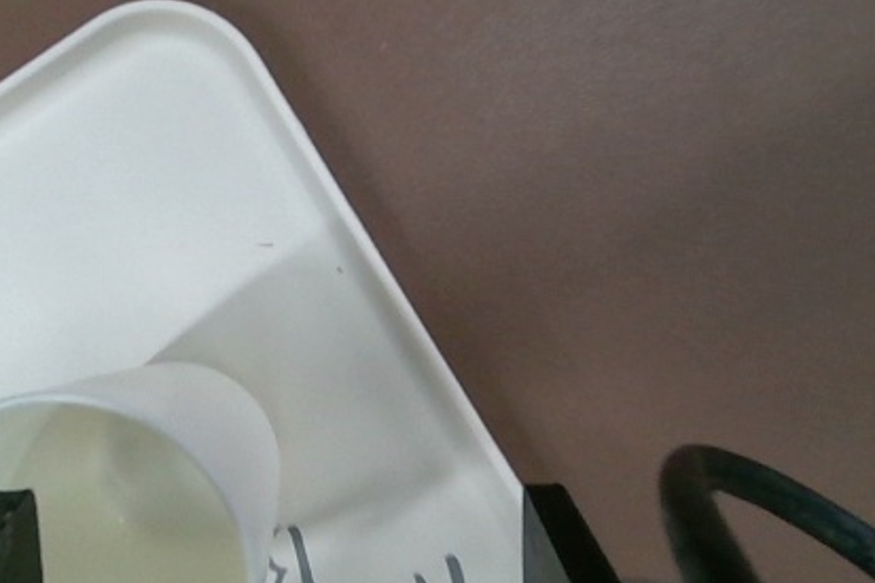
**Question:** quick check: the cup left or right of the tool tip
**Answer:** Left

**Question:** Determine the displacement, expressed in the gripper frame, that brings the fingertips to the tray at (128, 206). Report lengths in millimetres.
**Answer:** Left: 47 millimetres, up: 49 millimetres, forward: 78 millimetres

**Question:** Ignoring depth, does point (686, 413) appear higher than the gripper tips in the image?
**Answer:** Yes

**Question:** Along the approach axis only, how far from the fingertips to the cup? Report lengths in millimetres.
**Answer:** Approx. 64 millimetres

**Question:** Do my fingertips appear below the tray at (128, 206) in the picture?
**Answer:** Yes

